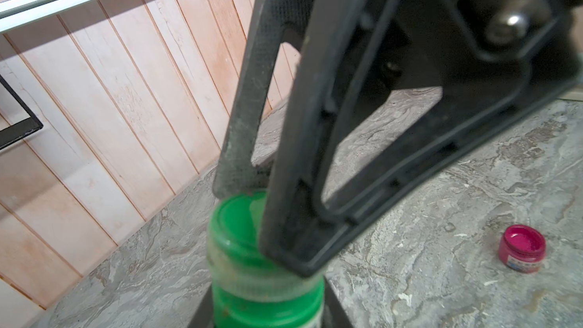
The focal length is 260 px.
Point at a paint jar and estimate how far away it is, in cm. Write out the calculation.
Pixel: (522, 242)
Edge pixels: (514, 269), (530, 227)
Span in the image = √((530 − 514)² + (269 − 227)²) = 45 px
Real span ≈ 4.3 cm
Distance from the camera = focal length × real span ÷ span in the image = 260 × 4.3 ÷ 45 = 24.8 cm
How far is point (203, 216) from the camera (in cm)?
47.2
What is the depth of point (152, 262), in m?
0.429
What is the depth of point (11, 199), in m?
0.396
